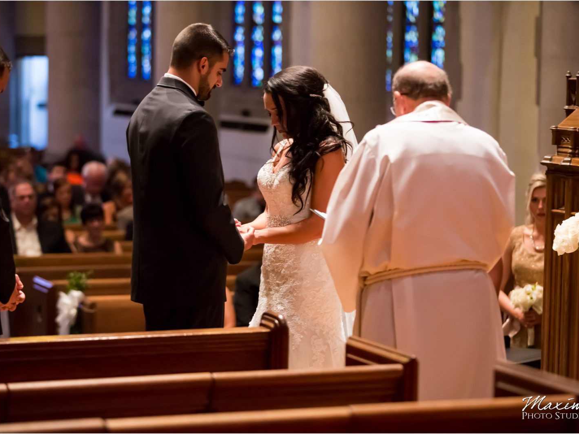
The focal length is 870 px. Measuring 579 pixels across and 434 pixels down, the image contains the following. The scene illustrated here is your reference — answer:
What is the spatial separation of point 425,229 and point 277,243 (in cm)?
90

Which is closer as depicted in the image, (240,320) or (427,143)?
(427,143)

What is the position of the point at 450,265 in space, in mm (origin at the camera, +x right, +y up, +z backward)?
(628, -188, -3419)

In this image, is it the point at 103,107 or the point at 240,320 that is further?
the point at 103,107

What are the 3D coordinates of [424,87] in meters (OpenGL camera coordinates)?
(0.52, 0.50, -3.39)

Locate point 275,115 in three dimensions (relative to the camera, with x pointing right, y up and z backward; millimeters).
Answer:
(-61, 459, -3937)

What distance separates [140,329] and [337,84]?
15.9ft

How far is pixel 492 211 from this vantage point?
3.42 metres

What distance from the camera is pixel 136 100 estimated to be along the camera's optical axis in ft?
73.4

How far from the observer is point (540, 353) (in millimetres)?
5434

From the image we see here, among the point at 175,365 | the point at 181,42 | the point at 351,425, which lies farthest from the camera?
the point at 181,42

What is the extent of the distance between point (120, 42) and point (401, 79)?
66.5 feet

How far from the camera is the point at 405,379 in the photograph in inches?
101

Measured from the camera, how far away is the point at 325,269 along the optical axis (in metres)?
4.13

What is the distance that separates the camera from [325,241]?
337 centimetres

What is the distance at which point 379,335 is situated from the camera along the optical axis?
11.5ft

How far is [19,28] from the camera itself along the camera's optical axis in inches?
992

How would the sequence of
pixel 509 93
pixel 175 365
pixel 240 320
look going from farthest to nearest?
pixel 509 93 → pixel 240 320 → pixel 175 365

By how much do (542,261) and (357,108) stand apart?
4.94 metres

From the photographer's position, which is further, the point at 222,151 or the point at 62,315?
the point at 222,151

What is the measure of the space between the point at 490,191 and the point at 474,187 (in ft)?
0.27

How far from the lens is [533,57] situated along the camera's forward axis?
364 inches

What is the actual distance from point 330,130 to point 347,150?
0.51 feet
